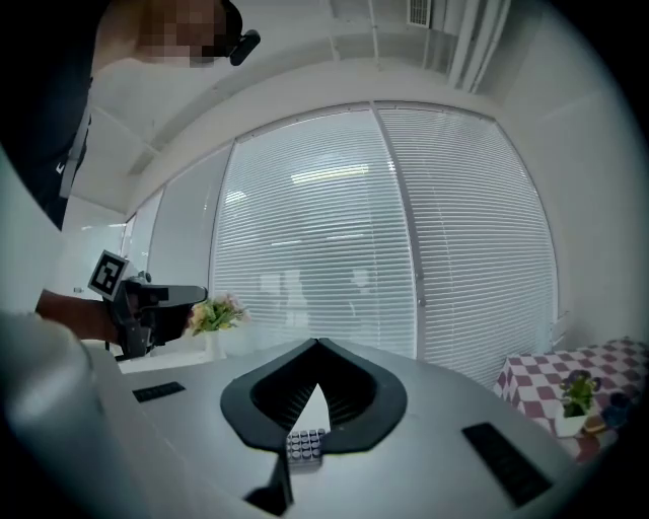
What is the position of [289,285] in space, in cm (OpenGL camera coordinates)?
(-15.4, -10.5, -67.2)

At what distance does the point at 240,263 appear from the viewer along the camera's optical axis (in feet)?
2.44

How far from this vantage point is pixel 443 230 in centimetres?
55.7

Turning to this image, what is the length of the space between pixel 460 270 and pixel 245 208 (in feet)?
3.63

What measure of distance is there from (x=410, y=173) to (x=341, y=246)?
488 millimetres

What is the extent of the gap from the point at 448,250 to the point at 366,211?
0.39 m

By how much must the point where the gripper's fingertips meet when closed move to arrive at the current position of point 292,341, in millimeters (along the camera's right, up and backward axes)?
(-132, -299, -525)

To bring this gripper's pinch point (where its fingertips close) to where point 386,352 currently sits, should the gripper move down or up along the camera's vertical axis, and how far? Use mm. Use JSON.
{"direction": "down", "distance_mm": 315}

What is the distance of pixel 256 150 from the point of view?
85.1 cm

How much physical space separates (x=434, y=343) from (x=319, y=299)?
518mm

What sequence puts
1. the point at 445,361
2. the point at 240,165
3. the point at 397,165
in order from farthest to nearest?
the point at 240,165 → the point at 397,165 → the point at 445,361

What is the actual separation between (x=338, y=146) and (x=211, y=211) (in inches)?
34.63

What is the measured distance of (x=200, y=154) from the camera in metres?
1.01

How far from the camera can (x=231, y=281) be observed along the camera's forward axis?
741 millimetres

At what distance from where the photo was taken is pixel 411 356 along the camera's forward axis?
0.52 meters

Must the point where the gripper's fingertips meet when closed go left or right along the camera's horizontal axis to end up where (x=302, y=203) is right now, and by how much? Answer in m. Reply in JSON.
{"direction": "left", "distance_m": 0.096}

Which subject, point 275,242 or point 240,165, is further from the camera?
point 240,165

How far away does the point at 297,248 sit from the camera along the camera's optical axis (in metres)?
0.69

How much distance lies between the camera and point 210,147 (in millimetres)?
978

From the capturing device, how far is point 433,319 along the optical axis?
0.52 meters

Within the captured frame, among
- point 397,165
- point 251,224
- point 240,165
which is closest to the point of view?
point 397,165

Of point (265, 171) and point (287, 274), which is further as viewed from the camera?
point (265, 171)

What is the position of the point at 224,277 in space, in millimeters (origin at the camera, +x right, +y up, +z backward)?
(-544, -84, -756)

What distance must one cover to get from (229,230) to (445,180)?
3.823 feet

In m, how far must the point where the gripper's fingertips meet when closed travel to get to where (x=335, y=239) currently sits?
0.57

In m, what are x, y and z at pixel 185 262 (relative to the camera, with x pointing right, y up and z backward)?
(-0.964, -0.001, -0.854)
